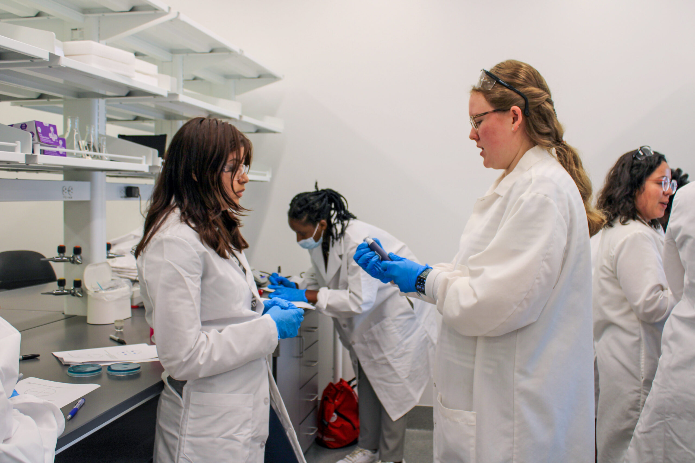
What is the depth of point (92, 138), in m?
1.690
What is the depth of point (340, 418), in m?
2.469
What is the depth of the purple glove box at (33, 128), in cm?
136.4
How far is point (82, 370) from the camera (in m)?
1.300
